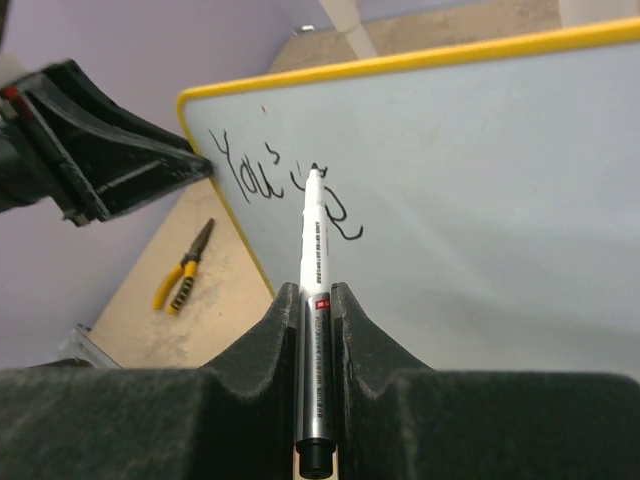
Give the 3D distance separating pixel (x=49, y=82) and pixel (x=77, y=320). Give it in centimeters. about 56.7 centimeters
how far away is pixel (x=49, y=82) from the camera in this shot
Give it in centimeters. about 26.9 centimeters
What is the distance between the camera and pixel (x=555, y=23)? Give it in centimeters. about 54.2 centimeters
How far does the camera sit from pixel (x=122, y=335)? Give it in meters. about 0.657 meters
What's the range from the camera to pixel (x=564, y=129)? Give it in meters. about 0.159 meters
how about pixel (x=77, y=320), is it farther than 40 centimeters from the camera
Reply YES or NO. YES
